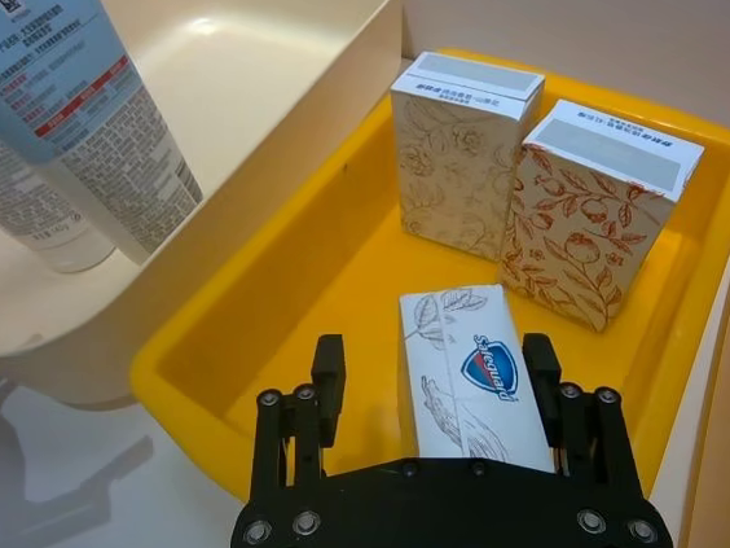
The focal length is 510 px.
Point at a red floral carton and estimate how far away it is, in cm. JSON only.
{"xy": [588, 211], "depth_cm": 20.7}
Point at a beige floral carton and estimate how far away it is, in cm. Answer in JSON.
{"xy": [460, 154], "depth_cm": 24.0}
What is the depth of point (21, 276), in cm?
31.7
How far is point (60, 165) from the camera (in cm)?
20.5
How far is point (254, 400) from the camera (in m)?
0.253
